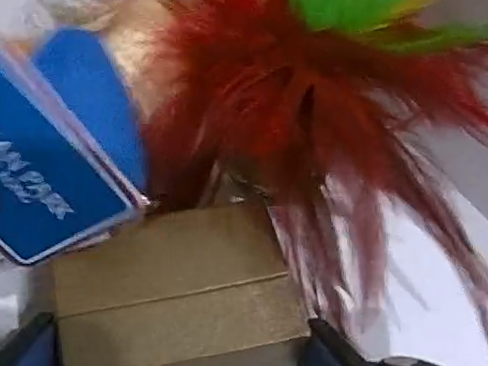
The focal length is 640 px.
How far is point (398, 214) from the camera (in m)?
0.23
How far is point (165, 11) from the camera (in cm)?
17.6
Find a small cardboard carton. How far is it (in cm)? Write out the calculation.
Location: (183, 325)
Edges: (60, 350), (299, 299)
Apparent size = √((299 - 60)² + (350 - 299)²) = 244 px
Real size ≈ 5.3 cm
Distance from the camera = focal length · real size / apparent size = 640 · 5.3 / 244 = 13.9 cm
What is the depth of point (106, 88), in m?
0.15
